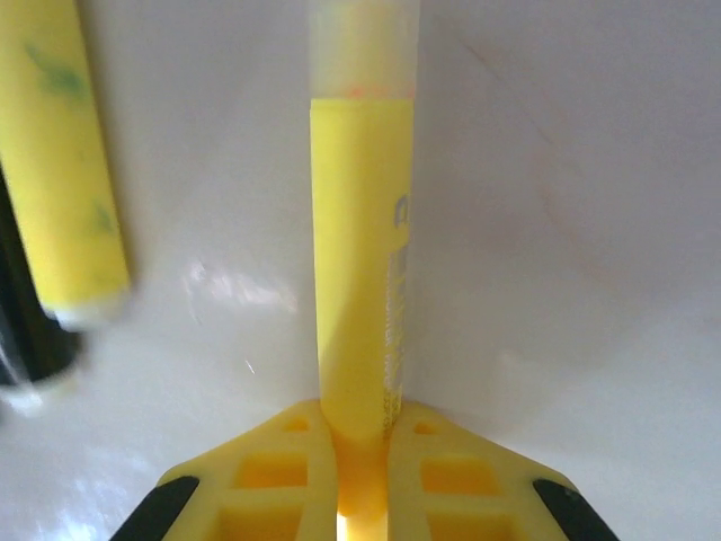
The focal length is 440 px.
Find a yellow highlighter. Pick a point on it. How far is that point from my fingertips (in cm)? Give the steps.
Where the fingertips would meet: pixel (364, 428), depth ≈ 9.4 cm
Yellow highlighter: pixel (364, 40), depth ≈ 6.1 cm
Forward = object depth - fingertip depth = 6.1 - 9.4 = -3.3 cm
Right of the fingertips ≈ -0.1 cm
Down from the fingertips ≈ -6.6 cm
Total distance = √(forward² + right² + down²) = √((-3.3)² + (-0.1)² + (-6.6)²) = 7.4 cm
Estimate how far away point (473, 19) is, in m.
0.066
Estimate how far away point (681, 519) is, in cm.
9.5
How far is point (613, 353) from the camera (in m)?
0.083
